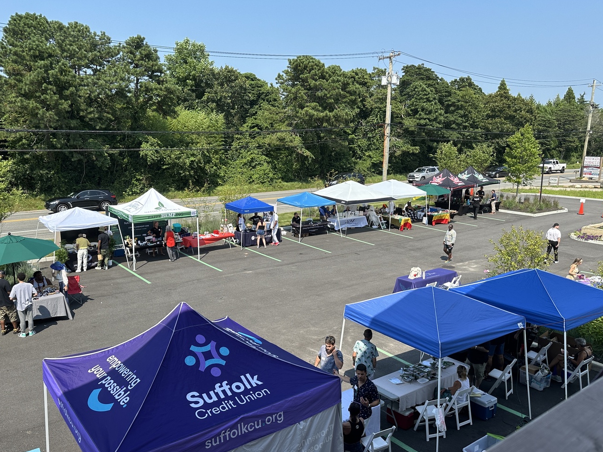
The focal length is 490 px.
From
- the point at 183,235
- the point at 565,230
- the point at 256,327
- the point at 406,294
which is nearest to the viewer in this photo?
the point at 406,294

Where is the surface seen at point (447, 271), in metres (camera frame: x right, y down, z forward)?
(4.58, 1.42, 15.34)

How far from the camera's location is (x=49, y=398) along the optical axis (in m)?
9.07

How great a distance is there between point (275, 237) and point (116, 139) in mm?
25767

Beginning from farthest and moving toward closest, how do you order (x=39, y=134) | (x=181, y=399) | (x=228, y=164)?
1. (x=228, y=164)
2. (x=39, y=134)
3. (x=181, y=399)

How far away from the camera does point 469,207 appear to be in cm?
3117

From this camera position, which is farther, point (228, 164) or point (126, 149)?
point (228, 164)

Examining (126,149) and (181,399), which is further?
(126,149)

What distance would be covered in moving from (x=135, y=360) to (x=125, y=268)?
43.7 ft

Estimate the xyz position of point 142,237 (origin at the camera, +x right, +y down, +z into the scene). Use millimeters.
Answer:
(-6780, 494, 20574)

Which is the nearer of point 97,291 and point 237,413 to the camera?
point 237,413

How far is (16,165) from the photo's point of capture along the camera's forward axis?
37093 mm

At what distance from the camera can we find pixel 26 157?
122ft

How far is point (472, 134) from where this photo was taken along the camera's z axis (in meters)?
69.9

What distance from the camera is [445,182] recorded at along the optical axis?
28.6m

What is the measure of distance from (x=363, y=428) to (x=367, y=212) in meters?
20.9

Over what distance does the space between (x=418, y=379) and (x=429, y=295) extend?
1.51 metres

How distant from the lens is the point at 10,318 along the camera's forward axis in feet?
39.5

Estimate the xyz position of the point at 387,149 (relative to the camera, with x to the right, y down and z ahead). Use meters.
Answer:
(5.79, -5.17, 33.15)

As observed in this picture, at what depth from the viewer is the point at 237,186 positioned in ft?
141

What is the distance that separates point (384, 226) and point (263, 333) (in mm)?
15861

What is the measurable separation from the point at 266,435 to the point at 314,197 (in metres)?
18.6

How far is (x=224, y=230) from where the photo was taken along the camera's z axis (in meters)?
23.3
